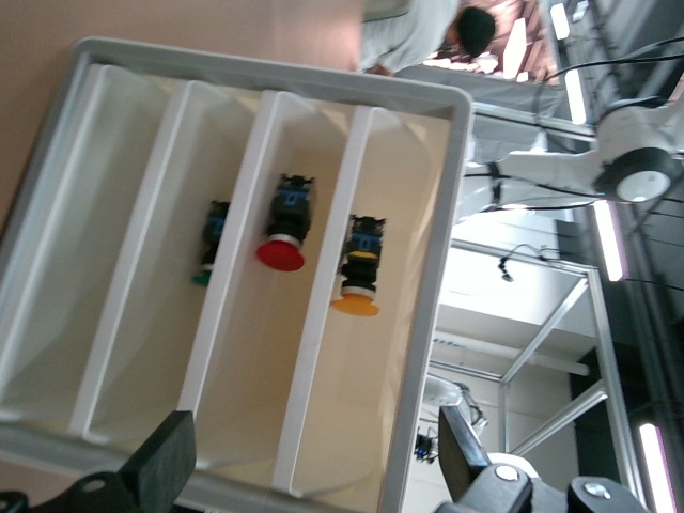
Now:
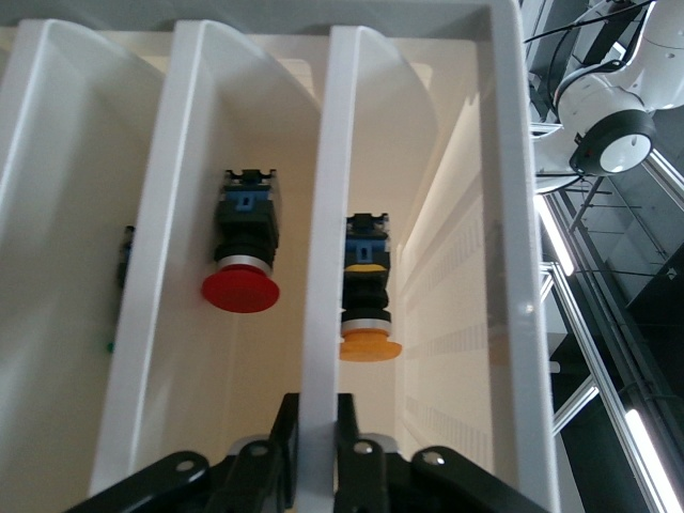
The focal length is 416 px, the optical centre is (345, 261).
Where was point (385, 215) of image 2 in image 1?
[384, 220]
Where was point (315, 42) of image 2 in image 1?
[348, 107]
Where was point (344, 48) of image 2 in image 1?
[362, 119]
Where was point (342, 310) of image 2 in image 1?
[343, 278]
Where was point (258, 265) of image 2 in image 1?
[293, 242]
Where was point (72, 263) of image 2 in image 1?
[181, 223]
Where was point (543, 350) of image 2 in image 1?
[435, 319]
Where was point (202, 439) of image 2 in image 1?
[244, 344]
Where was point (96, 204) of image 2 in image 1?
[198, 186]
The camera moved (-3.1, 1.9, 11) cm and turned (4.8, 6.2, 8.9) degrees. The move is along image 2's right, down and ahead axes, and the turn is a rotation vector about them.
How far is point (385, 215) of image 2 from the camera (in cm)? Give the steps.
Same point in image 1: (384, 220)
Lens distortion: small
With the camera's turn undone = (384, 220) rotated by (-4.8, -6.2, -8.9) degrees = (335, 253)
Shift in x = 335 - 385 = -50 px
Pixels from centre = 335 - 345 = -10 px
Depth = (focal length * move right - pixels from centre * move ahead) / shift = (416 * (-3.1) - (-10) * 11) / (-50) = (-1289.6 - (-110)) / (-50) = -1179.6 / (-50) = 23.6 cm
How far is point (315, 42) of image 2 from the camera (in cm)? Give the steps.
Same point in image 1: (348, 107)
Lens distortion: small
With the camera's turn undone = (348, 107) rotated by (-4.8, -6.2, -8.9) degrees = (283, 149)
Shift in y = 149 - 42 = 107 px
Pixels from centre = 149 - 261 = -112 px
Depth = (focal length * move down - pixels from centre * move ahead) / shift = (416 * 1.9 - (-112) * 11) / 107 = (790.4 - (-1232)) / 107 = 2022.4 / 107 = 18.9 cm
